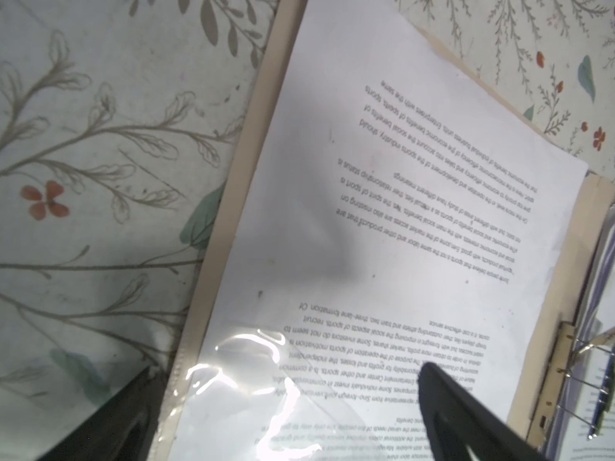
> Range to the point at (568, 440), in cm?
22.4 cm
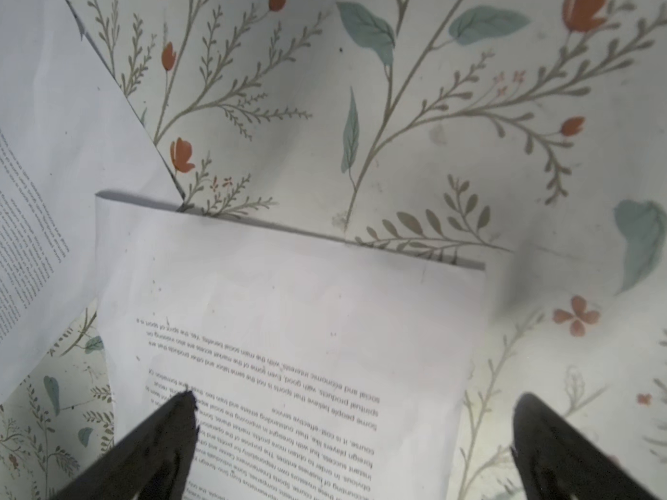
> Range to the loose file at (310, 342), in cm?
15.3 cm
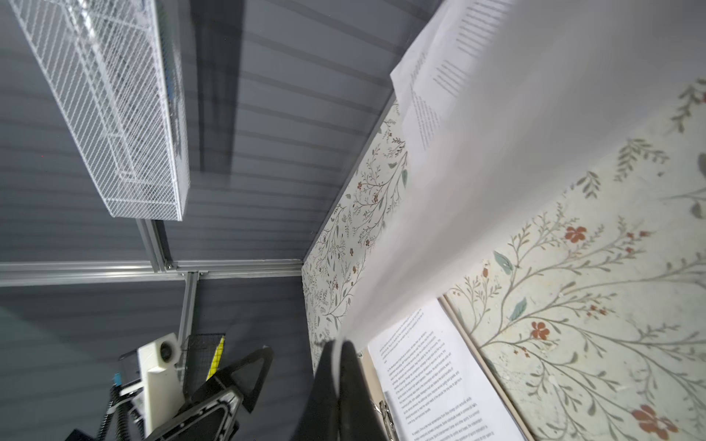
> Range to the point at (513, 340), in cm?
25.3 cm
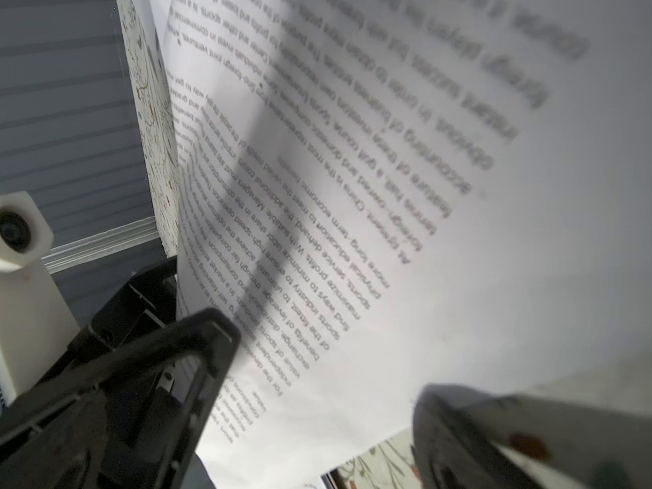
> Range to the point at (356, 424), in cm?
13.1 cm
